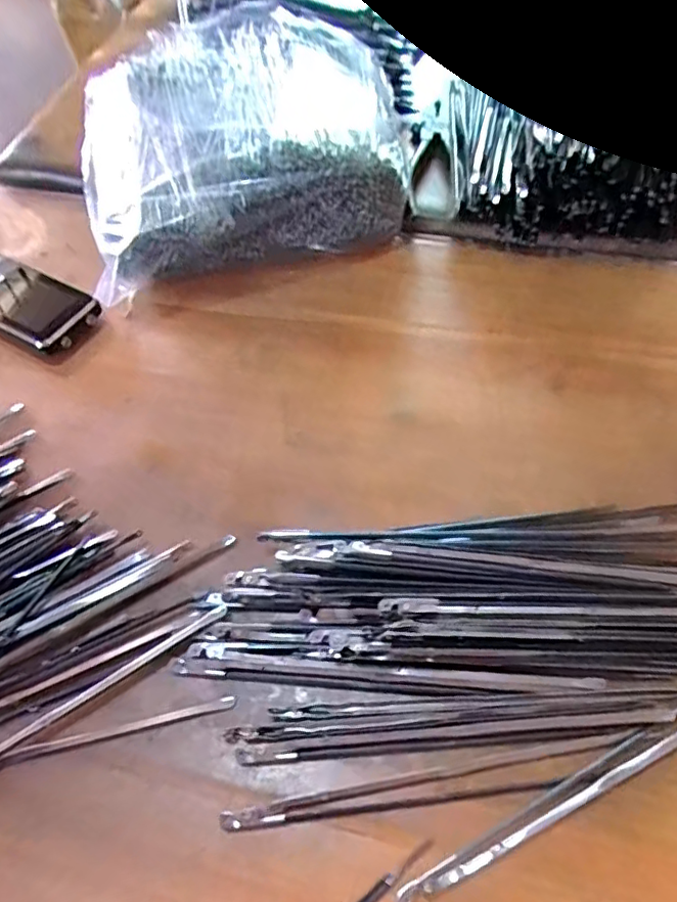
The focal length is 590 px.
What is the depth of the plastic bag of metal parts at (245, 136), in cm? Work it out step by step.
Endpoints: (83, 197), (400, 122)
Physical span ≈ 24.2 cm
Span in pixels = √((400 - 83)² + (197 - 122)²) = 326 px
Depth = focal length · physical span / span in pixels = 590 · 24.2 / 326 = 43.8 cm
